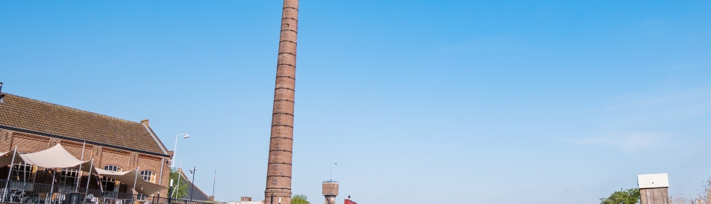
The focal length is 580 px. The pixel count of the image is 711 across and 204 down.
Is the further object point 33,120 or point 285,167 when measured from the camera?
point 285,167

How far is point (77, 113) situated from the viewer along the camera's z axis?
29580 mm

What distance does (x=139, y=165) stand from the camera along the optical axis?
29389 mm

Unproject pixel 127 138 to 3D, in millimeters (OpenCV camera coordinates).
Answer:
(-11182, 1830, 29829)

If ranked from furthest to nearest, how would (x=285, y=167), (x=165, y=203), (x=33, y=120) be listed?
(x=285, y=167)
(x=33, y=120)
(x=165, y=203)

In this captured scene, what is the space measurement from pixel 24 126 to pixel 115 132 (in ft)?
15.7

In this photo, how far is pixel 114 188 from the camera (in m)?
27.6

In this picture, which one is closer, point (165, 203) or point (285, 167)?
point (165, 203)

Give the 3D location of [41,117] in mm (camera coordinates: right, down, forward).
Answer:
(-13692, 713, 26935)

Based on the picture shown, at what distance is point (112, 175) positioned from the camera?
81.5ft

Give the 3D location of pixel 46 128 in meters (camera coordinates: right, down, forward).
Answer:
(-13.18, 1.15, 26.33)

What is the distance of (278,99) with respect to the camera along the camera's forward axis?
3350 centimetres

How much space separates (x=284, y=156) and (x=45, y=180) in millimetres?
11567

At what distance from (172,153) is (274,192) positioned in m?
5.64

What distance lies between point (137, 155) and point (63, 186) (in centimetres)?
550

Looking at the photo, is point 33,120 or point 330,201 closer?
point 33,120

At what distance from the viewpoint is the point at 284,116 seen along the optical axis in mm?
33248

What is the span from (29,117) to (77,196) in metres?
8.59

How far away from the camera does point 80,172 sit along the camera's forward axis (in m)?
24.3

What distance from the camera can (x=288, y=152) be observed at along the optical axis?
1293 inches

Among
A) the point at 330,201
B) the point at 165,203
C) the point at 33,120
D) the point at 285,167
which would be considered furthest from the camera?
the point at 330,201

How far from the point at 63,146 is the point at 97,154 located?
147 centimetres

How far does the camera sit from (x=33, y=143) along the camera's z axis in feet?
83.2
